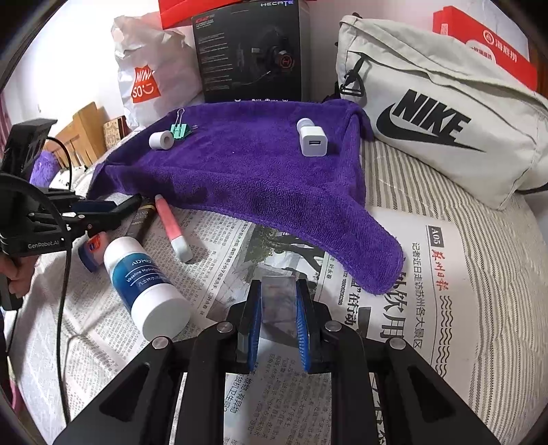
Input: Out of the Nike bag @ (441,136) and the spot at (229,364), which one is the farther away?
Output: Nike bag @ (441,136)
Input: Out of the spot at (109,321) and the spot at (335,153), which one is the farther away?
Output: spot at (335,153)
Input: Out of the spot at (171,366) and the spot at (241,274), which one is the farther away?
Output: spot at (241,274)
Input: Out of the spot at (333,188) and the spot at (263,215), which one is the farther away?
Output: spot at (263,215)
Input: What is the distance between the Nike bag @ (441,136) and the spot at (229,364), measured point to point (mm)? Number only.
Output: 276
